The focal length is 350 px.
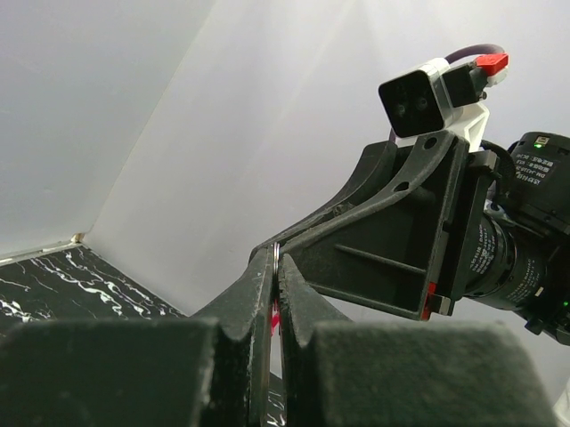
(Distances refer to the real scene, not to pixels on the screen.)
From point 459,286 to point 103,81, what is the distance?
61.1cm

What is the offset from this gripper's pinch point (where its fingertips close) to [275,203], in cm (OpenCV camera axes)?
(-0.4, -4.5, 56.0)

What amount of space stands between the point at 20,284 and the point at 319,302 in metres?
0.61

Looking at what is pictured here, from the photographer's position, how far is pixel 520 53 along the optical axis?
0.60 metres

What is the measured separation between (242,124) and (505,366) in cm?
71.0

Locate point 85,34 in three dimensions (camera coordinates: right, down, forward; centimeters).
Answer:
(-27.9, -26.3, 49.8)

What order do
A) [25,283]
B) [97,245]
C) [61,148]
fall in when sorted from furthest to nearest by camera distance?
1. [97,245]
2. [61,148]
3. [25,283]

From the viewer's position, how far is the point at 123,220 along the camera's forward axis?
77.4 cm

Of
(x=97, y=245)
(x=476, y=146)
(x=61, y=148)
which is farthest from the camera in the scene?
(x=97, y=245)

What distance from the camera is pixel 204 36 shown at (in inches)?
27.74

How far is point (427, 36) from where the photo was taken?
625 mm

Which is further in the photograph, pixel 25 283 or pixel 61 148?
pixel 61 148

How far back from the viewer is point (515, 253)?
0.722 feet

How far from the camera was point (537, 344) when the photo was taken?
0.62 metres

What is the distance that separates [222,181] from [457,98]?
0.56m

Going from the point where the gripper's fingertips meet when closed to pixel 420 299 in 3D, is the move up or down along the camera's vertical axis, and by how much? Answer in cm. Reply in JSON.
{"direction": "down", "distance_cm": 2.3}

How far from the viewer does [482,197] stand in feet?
0.61

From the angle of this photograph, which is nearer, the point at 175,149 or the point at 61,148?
the point at 61,148

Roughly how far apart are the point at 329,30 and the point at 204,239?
483 mm

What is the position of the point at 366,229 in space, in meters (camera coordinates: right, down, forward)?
(0.044, 0.007, 0.176)

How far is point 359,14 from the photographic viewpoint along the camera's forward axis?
2.112ft

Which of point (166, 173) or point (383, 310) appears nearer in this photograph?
point (383, 310)

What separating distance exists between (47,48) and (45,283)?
35.8 centimetres

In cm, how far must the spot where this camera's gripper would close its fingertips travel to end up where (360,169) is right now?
10.5

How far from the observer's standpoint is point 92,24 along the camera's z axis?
0.50m

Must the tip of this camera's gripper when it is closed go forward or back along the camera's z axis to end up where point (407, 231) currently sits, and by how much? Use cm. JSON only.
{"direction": "forward", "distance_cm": 3.8}

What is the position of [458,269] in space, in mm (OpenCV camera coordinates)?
(93, 28, 180)
